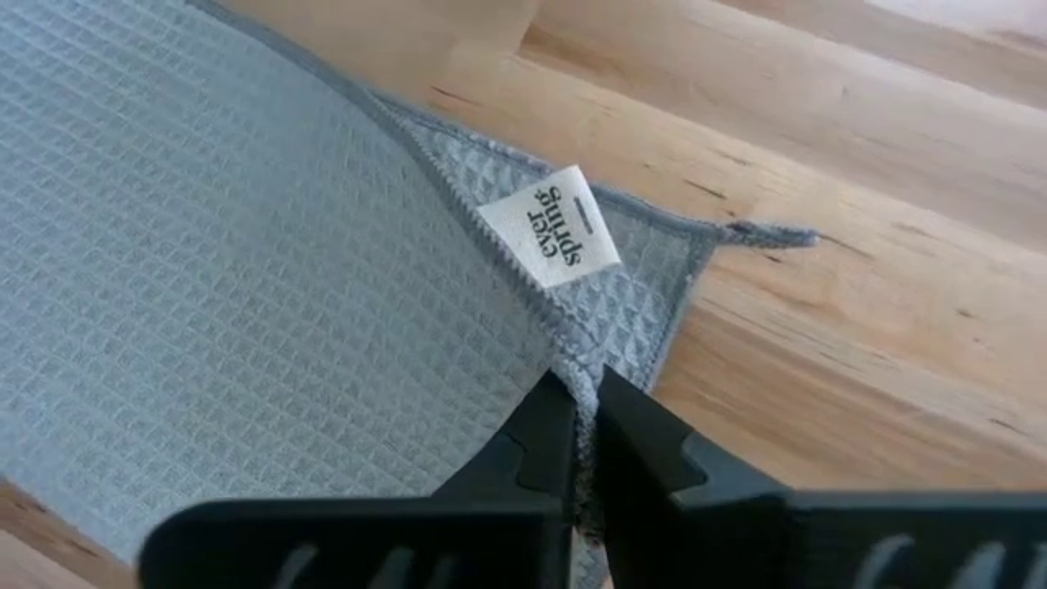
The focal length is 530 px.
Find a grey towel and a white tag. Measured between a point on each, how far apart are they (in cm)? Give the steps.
Grey towel: pixel (246, 280), depth ≈ 18.0 cm
White tag: pixel (557, 228), depth ≈ 16.9 cm
Gap across the image ≈ 10.7 cm
Depth gap = 18.0 − 16.9 = 1.1 cm
Distance = √(gap across the image² + depth gap²) = √(10.7² + 1.1²) = 10.8 cm
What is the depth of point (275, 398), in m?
0.171
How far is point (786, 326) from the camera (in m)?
0.164
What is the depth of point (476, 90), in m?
0.186
